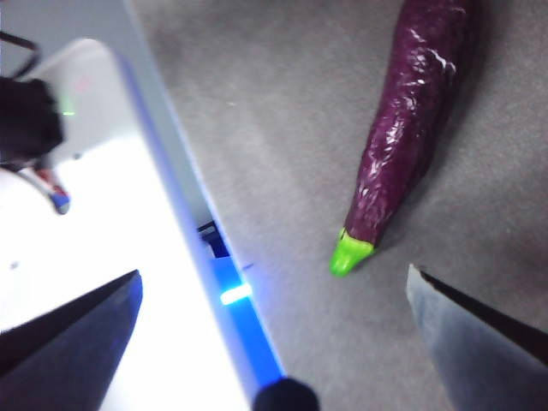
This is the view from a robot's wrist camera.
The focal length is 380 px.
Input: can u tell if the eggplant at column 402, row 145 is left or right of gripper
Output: right
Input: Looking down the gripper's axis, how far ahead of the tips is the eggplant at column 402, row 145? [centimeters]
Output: 9.1 cm
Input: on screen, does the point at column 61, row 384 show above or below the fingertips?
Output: below
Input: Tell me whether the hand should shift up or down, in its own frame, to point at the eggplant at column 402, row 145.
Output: up
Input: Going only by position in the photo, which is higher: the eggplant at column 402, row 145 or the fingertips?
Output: the eggplant at column 402, row 145
